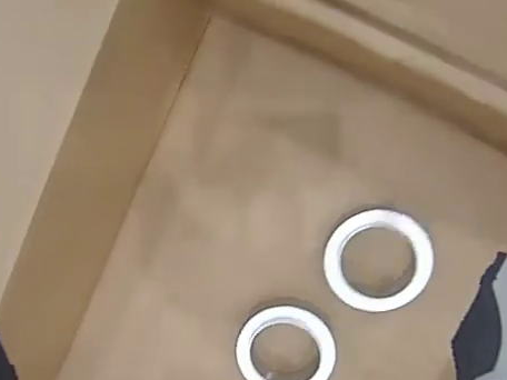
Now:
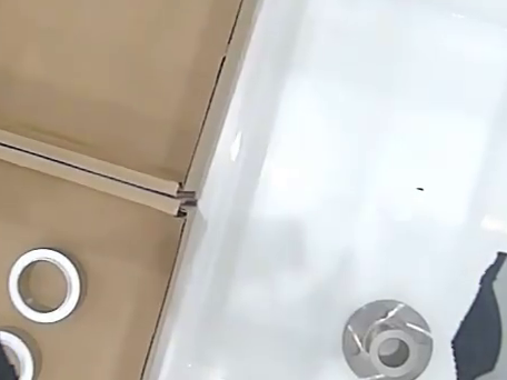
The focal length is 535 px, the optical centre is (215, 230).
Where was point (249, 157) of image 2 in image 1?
out of view
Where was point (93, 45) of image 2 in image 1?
out of view
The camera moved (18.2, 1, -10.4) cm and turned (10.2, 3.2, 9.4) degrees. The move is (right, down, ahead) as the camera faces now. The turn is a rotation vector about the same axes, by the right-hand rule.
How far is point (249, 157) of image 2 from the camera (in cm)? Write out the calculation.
In image 1: out of view, so can't triangulate
Estimated depth ≈ 34.3 cm
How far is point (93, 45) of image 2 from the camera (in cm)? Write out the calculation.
In image 1: out of view, so can't triangulate
Estimated depth ≈ 35.1 cm
